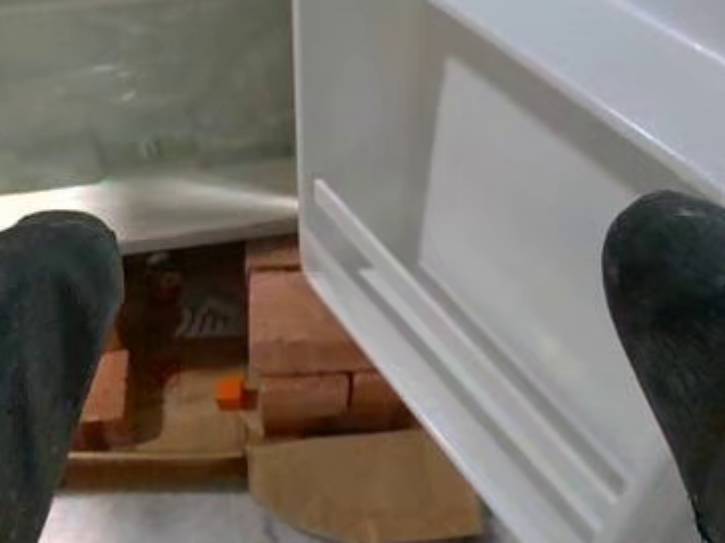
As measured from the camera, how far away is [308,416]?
2.808 ft

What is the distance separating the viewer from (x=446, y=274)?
626 mm

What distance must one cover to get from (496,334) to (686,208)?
50.2 centimetres

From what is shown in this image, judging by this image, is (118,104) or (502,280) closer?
(502,280)

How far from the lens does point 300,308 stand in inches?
31.75

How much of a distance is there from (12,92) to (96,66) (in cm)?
8.2

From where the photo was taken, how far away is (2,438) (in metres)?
0.07

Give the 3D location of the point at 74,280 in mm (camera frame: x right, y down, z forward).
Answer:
(-31, 1, 85)

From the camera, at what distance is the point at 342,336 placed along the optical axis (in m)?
0.78

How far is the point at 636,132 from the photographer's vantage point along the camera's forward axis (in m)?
0.34

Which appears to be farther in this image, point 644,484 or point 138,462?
point 138,462

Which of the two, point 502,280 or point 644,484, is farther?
point 502,280

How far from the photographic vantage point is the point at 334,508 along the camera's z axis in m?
0.83

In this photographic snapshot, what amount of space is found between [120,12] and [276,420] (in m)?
0.43

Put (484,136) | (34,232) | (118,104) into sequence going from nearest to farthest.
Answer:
1. (34,232)
2. (484,136)
3. (118,104)

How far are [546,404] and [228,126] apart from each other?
444 millimetres

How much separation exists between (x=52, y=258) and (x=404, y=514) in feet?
2.60

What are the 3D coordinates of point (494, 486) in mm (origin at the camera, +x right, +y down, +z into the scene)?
(86, 140, 555)

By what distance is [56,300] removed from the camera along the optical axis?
80mm

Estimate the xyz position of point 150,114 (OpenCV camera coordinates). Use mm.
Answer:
(-212, -157, 795)

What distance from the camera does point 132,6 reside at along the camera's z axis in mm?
696

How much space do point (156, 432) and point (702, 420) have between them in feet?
2.88

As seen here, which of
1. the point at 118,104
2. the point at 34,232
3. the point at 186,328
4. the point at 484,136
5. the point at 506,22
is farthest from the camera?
the point at 186,328
